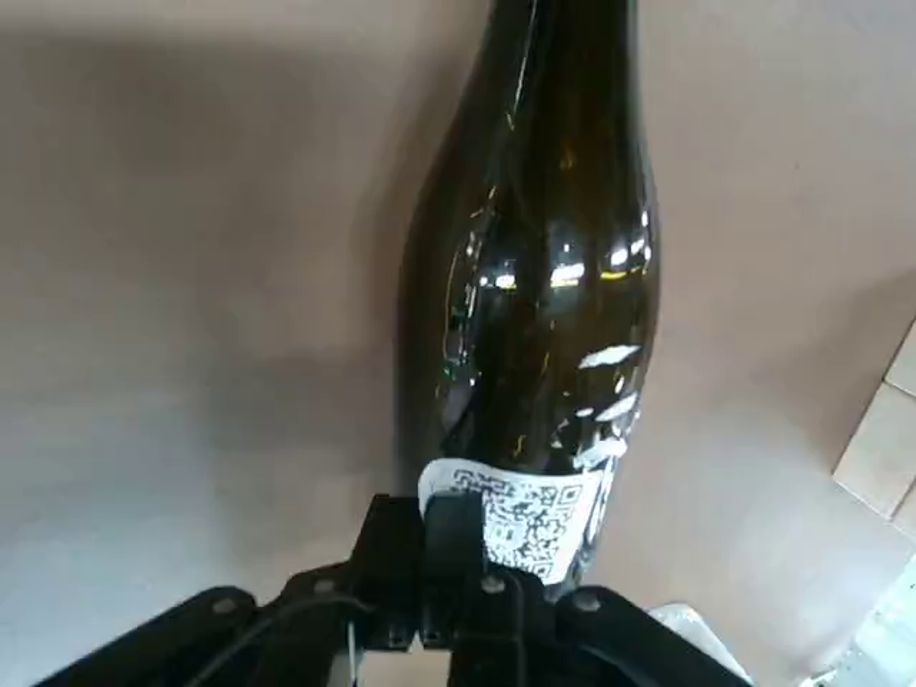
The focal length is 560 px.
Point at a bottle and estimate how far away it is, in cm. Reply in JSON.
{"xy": [530, 304], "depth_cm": 14.6}
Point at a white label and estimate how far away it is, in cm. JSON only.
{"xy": [536, 514], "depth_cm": 16.7}
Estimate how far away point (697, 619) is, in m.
0.456
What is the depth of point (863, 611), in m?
0.698
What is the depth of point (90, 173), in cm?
15.2
